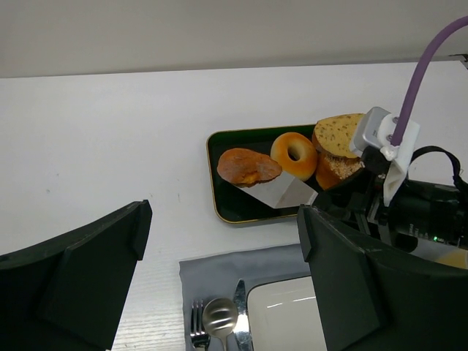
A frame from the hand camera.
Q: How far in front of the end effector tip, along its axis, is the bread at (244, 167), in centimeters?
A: approx. 19.8cm
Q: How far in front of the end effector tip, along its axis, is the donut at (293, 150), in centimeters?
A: approx. 27.6cm
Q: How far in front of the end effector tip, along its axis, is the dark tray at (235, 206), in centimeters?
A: approx. 18.3cm
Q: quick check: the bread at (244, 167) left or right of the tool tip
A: right
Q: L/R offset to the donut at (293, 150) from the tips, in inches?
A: 4.2in to the right
